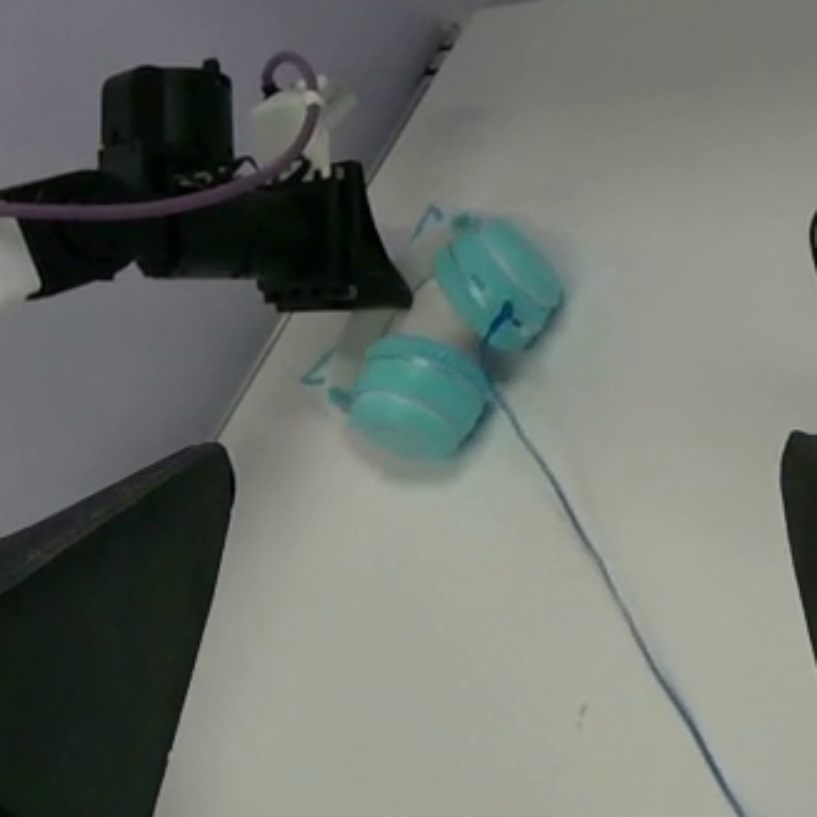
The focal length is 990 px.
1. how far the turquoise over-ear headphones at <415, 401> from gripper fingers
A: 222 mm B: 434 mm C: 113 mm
B: 434 mm
